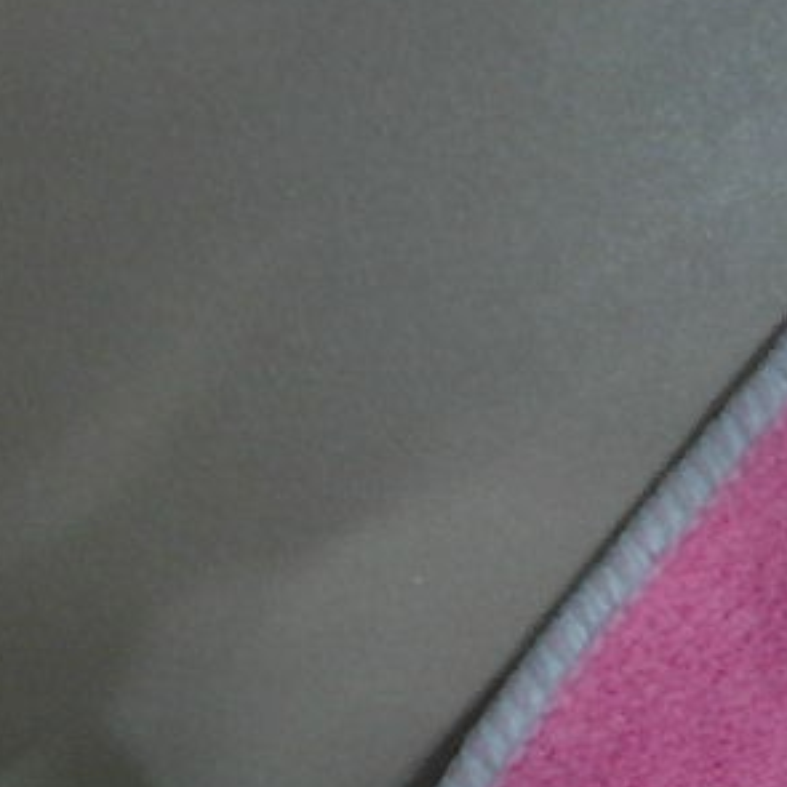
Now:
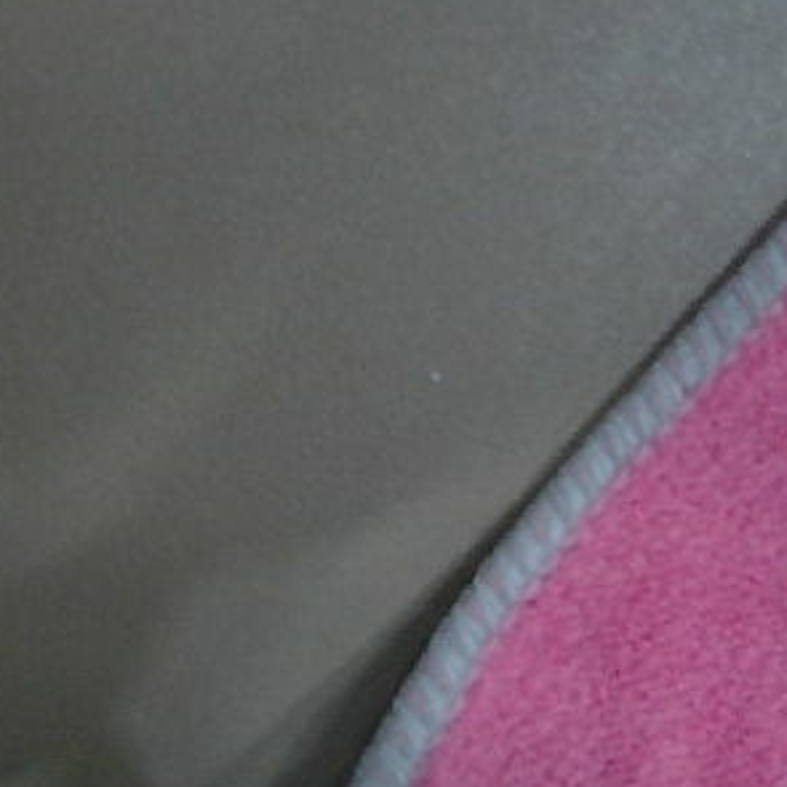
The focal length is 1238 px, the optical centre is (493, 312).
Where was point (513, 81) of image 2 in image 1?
[472, 295]
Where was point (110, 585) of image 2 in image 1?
[123, 781]
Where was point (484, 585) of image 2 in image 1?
[469, 755]
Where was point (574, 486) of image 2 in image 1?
[551, 656]
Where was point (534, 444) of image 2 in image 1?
[513, 618]
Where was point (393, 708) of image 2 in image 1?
out of view
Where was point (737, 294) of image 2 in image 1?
[695, 464]
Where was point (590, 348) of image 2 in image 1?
[560, 526]
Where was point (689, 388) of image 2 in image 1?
[656, 555]
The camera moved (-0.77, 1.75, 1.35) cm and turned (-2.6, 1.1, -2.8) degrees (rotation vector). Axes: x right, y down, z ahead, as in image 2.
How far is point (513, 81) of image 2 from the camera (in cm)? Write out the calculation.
Same point in image 1: (472, 295)
Lens distortion: small
Without the rotation = (472, 295) rotated by (2.6, -1.1, 2.8) degrees = (450, 237)
Shift in y = 237 − 81 = 156 px
Pixels from centre = 237 − 312 = -75 px
Depth = (focal length × move down − pixels from centre × move ahead) ÷ shift = (1238 × 1.75 − (-75) × 1.35) ÷ 156 = (2166.5 − (-101.25)) ÷ 156 = 2267.75 ÷ 156 = 14.5 cm
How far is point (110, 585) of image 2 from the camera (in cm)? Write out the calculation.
Same point in image 1: (123, 781)
Lens distortion: small
Without the rotation = (123, 781) rotated by (2.6, -1.1, 2.8) degrees = (82, 702)
Shift in y = 702 − 585 = 117 px
Pixels from centre = 702 − 312 = 390 px
Depth = (focal length × move down − pixels from centre × move ahead) ÷ shift = (1238 × 1.75 − 390 × 1.35) ÷ 117 = (2166.5 − 526.5) ÷ 117 = 1640 ÷ 117 = 14.0 cm
